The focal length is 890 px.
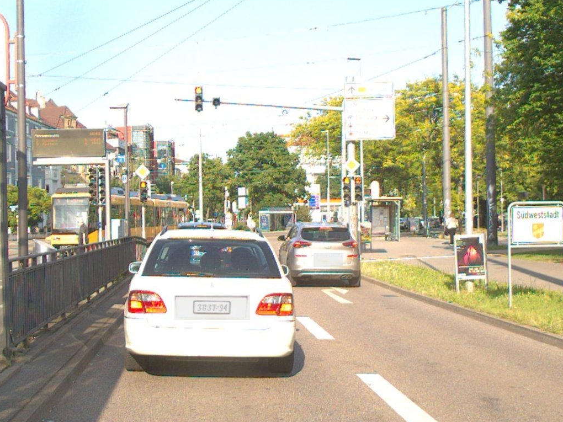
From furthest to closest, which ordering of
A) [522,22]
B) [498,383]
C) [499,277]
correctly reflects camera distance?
[522,22]
[499,277]
[498,383]

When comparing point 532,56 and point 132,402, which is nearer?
point 132,402

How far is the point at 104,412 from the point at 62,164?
1363 centimetres

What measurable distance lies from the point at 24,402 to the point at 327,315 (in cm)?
927

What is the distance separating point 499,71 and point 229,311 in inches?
1115

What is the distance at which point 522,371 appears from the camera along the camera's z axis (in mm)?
9907

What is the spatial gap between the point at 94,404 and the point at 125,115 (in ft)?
61.7

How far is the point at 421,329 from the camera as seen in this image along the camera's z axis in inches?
543

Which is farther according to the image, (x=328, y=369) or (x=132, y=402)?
(x=328, y=369)

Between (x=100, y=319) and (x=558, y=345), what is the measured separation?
6.57m

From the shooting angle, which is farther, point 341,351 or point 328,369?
point 341,351

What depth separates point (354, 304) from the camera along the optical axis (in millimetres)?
18063

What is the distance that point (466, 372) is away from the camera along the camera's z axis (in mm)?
9768

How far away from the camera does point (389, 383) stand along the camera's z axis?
8990 millimetres

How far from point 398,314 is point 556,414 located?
342 inches

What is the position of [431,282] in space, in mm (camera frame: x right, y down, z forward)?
(3567, 1627, 21468)

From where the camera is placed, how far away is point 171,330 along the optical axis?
326 inches

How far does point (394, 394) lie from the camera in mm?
8307

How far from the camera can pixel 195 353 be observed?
8.28m

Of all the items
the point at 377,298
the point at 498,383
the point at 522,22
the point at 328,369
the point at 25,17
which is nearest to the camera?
the point at 498,383

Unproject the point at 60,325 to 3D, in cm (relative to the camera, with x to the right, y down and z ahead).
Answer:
(-298, 147, 1182)

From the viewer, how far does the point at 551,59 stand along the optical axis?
25568mm

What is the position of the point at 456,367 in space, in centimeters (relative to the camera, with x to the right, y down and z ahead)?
(195, 167, 1006)
